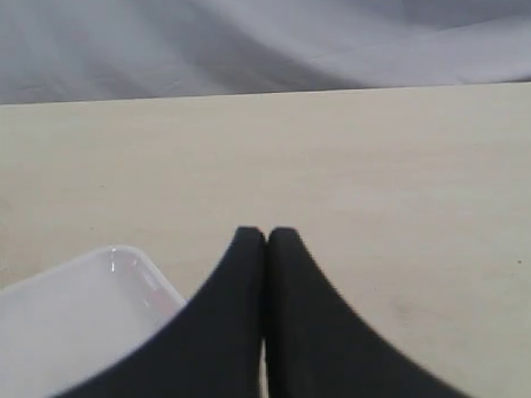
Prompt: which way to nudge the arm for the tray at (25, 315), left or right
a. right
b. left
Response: b

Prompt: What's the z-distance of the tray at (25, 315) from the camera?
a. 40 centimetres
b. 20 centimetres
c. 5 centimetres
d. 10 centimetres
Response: a

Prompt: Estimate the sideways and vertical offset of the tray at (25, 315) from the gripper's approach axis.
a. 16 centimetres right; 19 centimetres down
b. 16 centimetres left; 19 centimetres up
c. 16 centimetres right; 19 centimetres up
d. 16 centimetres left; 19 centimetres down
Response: d

